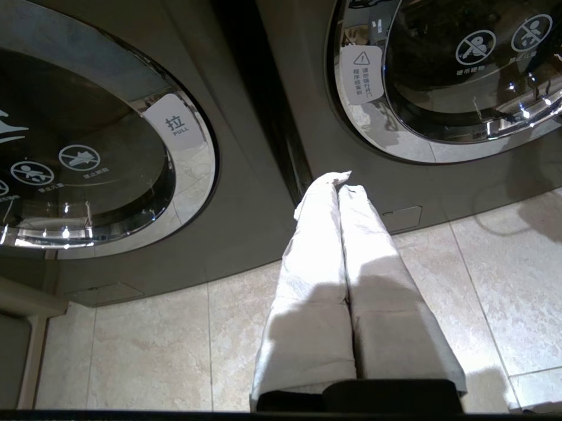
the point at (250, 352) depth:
0.980 m
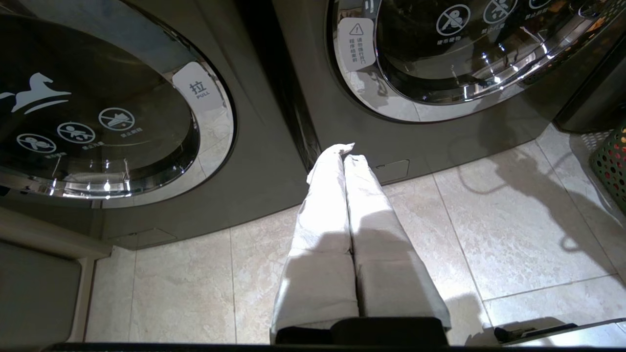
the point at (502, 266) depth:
0.850 m
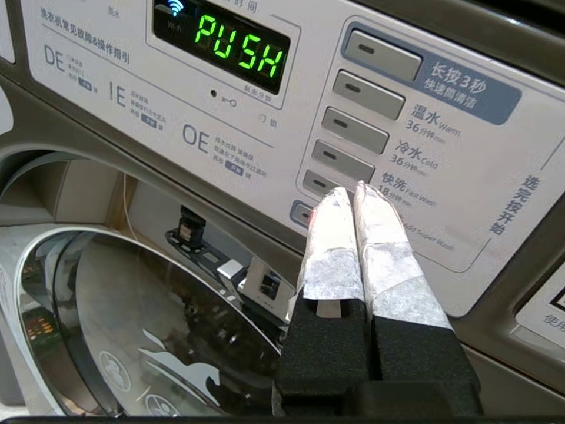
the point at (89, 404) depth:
0.557 m
